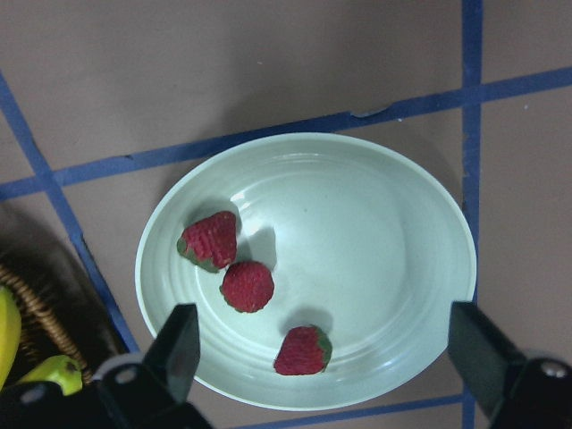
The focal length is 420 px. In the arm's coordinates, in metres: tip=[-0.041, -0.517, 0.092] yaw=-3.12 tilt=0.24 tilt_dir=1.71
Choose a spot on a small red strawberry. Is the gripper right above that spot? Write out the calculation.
Small red strawberry: pixel (305, 353)
Where the gripper would land: (311, 211)
Gap right in the picture ≈ -0.006 m
Gap up in the picture ≈ -0.091 m
Picture right, in the arm's axes = (cos(yaw), sin(yaw)) = (cos(-3.12), sin(-3.12)) = (-1.000, -0.022)
Picture up, in the arm's axes = (-sin(yaw), cos(yaw)) = (0.022, -1.000)
Move = gap right * picture right + gap up * picture up = -0.006 * (-1.000, -0.022) + (-0.091) * (0.022, -1.000) = (0.004, 0.091) m
New position = tip + move = (-0.041, -0.517) + (0.004, 0.091) = (-0.037, -0.426) m
Length of the move = sqrt(0.004^2 + 0.091^2) = 0.091 m
Lined up (within 0.02 m)? 0.091 >= 0.02, so no
